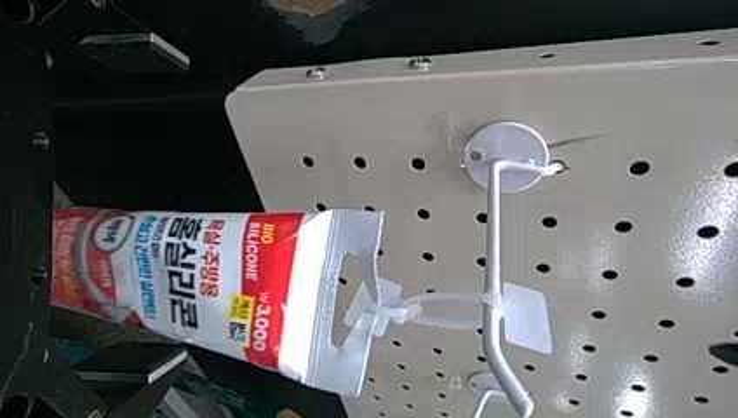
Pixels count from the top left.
please estimate depth for point (166, 314)
Measure in cm. No need to be exact.
=> about 13 cm
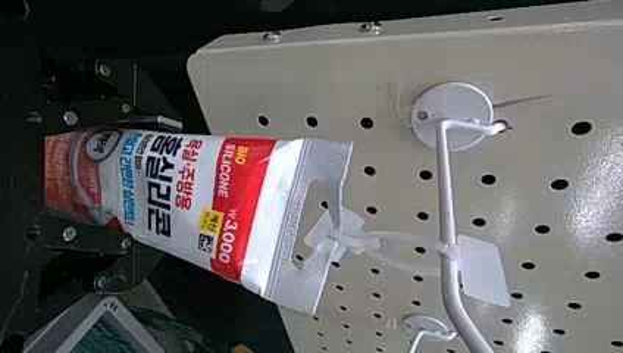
please estimate depth for the white hook at (447, 191)
Measure in cm. No need to be exact.
=> about 11 cm
